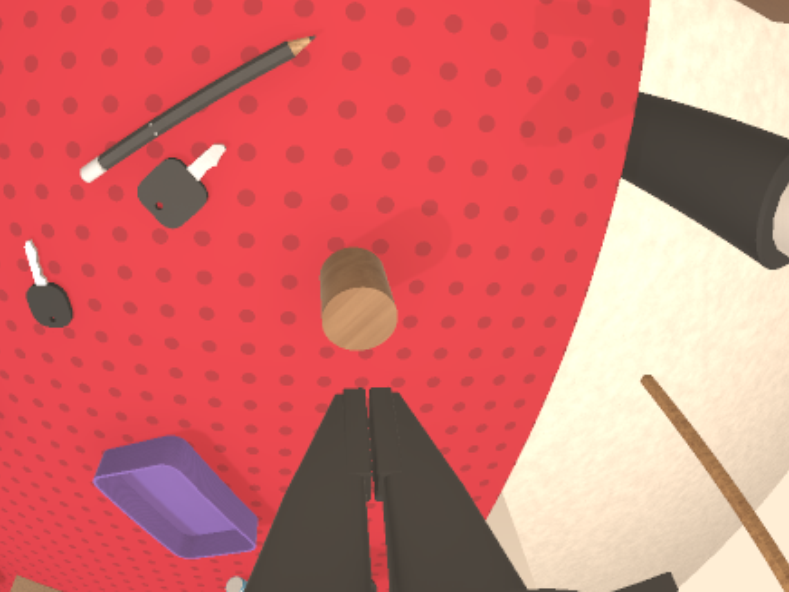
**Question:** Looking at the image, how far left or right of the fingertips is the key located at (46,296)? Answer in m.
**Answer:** left by 0.165 m

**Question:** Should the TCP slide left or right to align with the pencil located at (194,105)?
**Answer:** left

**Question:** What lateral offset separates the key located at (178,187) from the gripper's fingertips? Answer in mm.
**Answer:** left by 78 mm

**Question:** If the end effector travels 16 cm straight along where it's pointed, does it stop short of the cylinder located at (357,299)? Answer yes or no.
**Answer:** no

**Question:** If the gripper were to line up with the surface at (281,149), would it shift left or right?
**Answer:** left

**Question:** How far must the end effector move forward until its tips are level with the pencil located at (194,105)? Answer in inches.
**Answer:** 3.7 in

